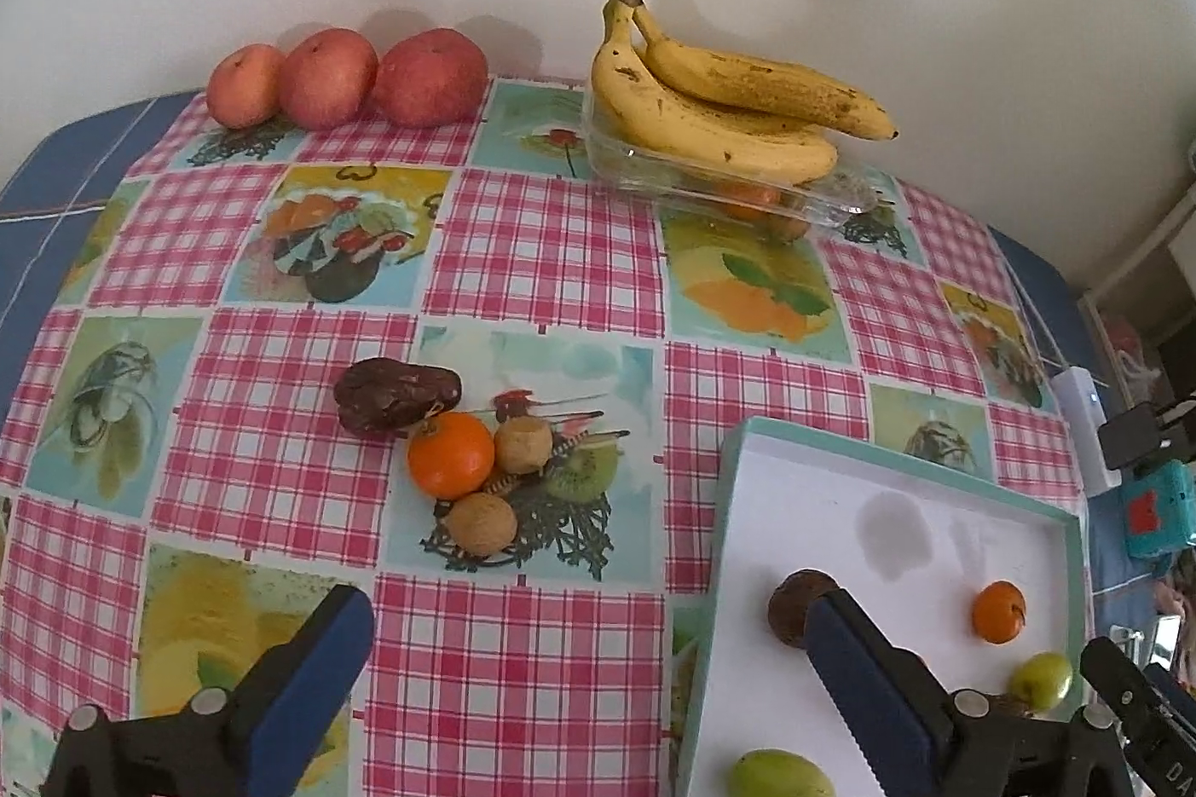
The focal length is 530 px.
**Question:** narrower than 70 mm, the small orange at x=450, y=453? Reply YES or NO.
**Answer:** YES

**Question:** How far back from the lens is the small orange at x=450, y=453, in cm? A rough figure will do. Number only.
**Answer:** 20

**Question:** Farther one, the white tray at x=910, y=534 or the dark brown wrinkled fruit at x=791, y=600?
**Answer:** white tray

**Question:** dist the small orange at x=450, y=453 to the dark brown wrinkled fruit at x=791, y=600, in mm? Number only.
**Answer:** 152

